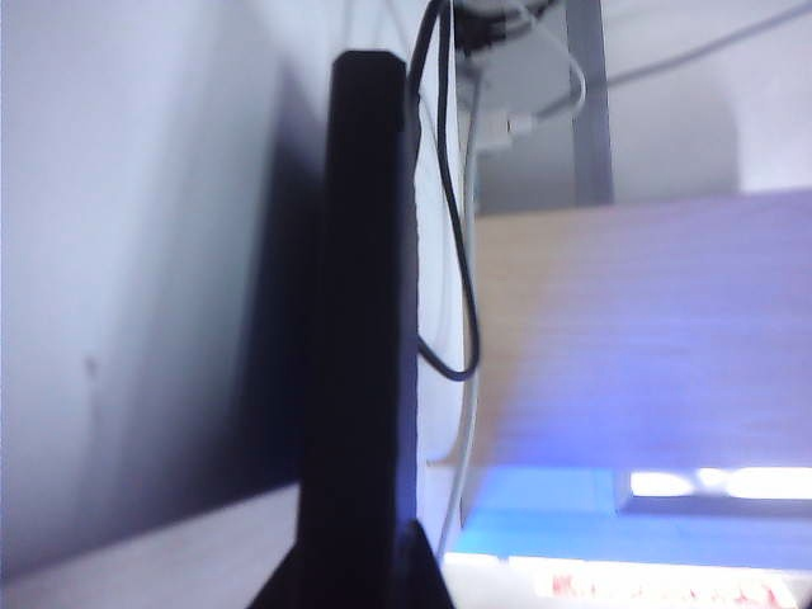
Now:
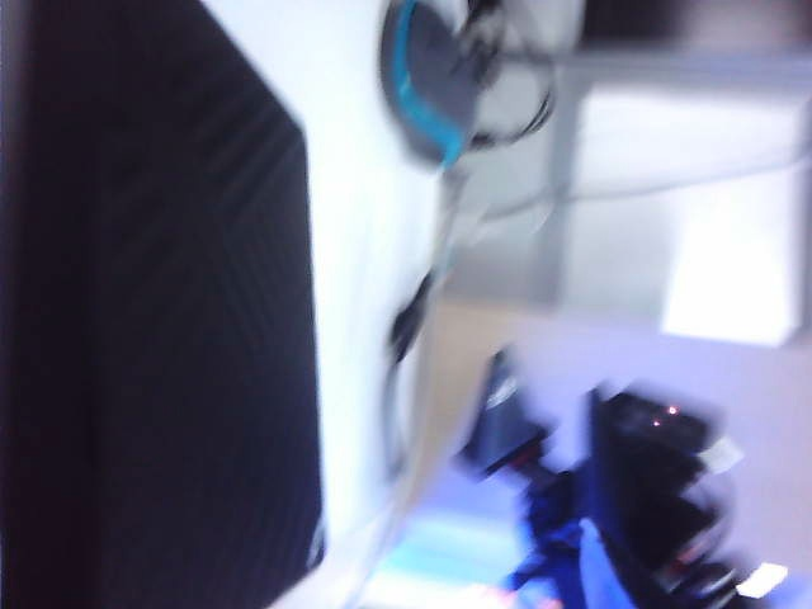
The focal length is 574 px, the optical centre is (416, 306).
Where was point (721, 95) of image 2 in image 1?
out of view
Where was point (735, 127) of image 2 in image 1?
out of view
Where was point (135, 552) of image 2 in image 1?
on the gripper
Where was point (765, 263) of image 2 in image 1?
out of view
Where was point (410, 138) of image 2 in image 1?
out of view
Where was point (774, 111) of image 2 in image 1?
out of view
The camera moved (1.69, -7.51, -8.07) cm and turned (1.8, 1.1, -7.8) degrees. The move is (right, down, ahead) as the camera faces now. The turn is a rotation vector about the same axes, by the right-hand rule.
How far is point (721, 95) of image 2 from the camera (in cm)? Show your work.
Same point in image 1: out of view, so can't triangulate
Depth by eye ≈ 65.9 cm
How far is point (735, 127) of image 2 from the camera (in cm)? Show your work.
Same point in image 1: out of view, so can't triangulate
Depth by eye ≈ 65.1 cm
